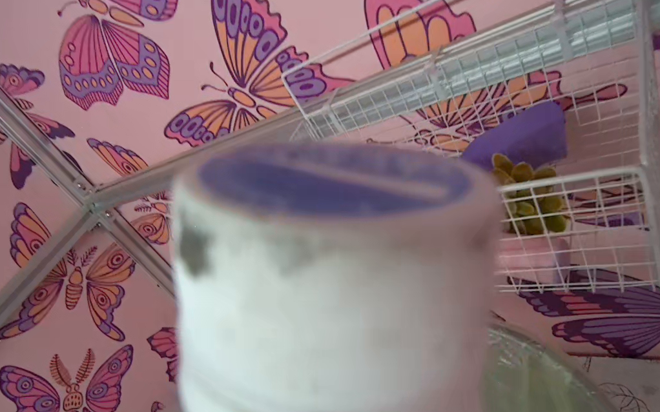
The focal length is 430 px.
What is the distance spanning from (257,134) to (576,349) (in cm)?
46.3

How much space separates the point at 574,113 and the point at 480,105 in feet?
0.24

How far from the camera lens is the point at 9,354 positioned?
632 millimetres

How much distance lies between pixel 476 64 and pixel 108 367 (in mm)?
750

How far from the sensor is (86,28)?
0.52m

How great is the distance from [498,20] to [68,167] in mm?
682

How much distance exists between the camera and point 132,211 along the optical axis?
2.506 ft

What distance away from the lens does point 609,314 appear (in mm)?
498

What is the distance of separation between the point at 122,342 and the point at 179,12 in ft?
1.89

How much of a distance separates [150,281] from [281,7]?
23.98 inches

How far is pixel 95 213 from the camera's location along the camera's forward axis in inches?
29.28

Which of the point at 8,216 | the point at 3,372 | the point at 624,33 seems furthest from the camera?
the point at 8,216

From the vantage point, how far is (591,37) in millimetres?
303

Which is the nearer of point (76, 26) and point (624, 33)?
point (624, 33)

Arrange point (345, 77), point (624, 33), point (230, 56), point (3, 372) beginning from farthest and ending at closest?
point (3, 372) → point (230, 56) → point (345, 77) → point (624, 33)

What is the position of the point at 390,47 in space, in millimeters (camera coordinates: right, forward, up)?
(52, 405, 128)

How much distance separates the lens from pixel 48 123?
0.68 meters

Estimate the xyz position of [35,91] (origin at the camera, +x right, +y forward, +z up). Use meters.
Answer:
(-0.433, 0.638, 0.155)

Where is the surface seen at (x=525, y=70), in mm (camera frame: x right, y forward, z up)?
(139, 332, 88)

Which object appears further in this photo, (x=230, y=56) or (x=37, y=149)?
(x=37, y=149)

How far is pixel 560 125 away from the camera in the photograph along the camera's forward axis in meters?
0.32

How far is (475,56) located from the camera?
343 mm
